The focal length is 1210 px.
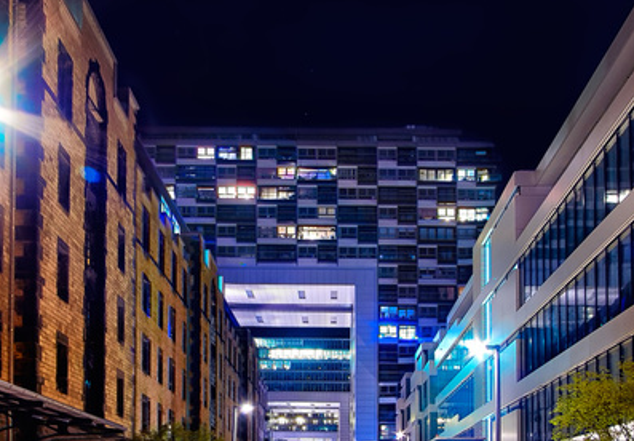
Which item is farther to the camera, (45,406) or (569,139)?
(569,139)

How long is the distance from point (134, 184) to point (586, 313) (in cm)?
2167

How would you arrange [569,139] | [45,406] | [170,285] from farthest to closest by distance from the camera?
[170,285] → [569,139] → [45,406]

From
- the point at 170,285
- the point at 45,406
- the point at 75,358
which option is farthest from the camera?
the point at 170,285

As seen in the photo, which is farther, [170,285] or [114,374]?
[170,285]

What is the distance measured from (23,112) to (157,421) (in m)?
26.8

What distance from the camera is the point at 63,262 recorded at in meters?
41.8

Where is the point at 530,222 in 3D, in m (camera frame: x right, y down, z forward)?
(10.54, 0.12, 59.80)

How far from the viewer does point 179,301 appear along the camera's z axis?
2801 inches

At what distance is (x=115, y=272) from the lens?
165ft

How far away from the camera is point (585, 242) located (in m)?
45.8

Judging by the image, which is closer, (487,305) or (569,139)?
(569,139)

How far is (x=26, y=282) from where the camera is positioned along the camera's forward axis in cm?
3753

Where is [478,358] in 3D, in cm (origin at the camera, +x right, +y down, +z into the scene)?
(1000, 857, 7497)

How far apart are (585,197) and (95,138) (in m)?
19.4

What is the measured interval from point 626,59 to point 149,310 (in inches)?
1047

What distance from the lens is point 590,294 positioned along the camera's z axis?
45.2 metres

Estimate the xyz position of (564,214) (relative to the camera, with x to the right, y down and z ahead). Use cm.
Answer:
(1041, -23, 5106)

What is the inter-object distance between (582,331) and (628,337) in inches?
286

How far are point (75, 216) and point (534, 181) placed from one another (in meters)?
28.3

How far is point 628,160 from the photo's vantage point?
132ft

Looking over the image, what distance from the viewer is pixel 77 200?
4439cm

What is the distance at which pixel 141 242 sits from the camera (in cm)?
5707
